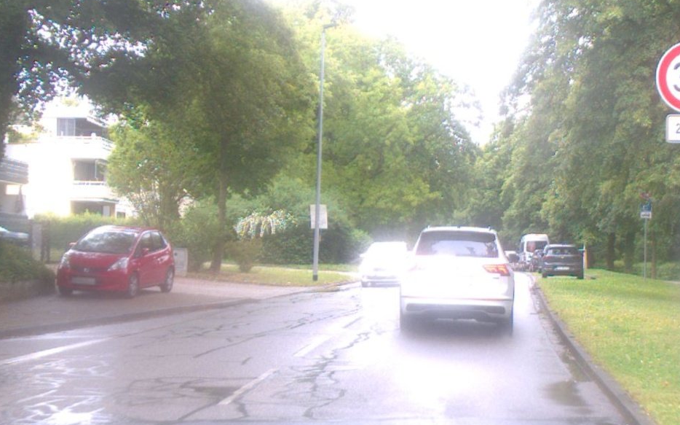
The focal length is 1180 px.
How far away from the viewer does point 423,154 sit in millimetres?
71052

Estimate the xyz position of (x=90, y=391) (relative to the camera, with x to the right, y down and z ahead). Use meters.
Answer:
(-2.34, 1.60, 11.15)

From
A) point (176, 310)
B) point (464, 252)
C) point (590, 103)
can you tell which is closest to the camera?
point (464, 252)

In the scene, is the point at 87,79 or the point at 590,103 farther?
the point at 590,103

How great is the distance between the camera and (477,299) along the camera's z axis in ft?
57.1

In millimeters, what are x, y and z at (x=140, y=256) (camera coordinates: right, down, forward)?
(-4507, 957, 26783)

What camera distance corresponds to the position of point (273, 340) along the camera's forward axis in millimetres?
16516

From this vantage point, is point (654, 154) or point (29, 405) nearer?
point (29, 405)

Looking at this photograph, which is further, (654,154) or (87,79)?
(654,154)

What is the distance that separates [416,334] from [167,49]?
37.6 ft

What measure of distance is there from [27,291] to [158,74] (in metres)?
5.77

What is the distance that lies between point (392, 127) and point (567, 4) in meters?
38.4

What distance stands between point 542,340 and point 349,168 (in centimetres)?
5274

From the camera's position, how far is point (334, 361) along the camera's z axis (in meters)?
14.2

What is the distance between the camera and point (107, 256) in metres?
26.4

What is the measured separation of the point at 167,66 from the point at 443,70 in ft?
153

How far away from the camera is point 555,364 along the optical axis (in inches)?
545

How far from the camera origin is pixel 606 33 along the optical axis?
35.8m

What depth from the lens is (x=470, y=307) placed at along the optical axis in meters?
17.4

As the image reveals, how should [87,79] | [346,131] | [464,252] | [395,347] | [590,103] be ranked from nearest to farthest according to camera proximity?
[395,347] < [464,252] < [87,79] < [590,103] < [346,131]

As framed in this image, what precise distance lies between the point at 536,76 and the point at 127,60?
11944 mm

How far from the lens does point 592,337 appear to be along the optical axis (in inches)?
631

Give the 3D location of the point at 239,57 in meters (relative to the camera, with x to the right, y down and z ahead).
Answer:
(-2.42, -3.53, 28.40)
